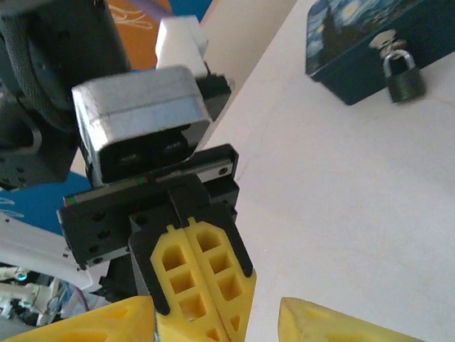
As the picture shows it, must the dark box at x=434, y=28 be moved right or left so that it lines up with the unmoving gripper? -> Left.
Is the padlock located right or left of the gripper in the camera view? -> Right.
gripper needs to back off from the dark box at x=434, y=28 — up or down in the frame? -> Down.
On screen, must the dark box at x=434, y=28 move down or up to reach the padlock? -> Down.
